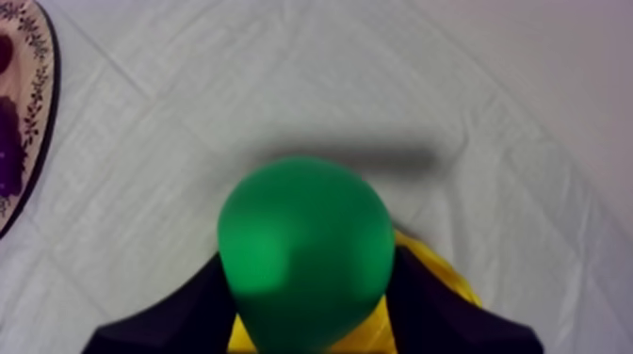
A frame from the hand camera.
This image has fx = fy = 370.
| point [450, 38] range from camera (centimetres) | 32.5 |
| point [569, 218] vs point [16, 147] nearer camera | point [16, 147] |
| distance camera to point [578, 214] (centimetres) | 33.1 |
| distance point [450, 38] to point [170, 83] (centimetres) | 26.3 |
